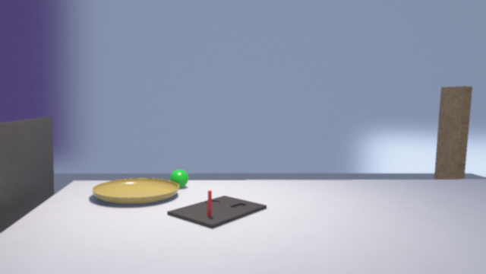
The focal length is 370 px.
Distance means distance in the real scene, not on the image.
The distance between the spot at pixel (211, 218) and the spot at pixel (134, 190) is 34 centimeters.
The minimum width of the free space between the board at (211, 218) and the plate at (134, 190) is 8 centimeters.
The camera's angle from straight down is 84 deg.
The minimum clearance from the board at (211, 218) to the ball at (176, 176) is 16 centimeters.
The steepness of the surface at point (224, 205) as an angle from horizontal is 0 deg.
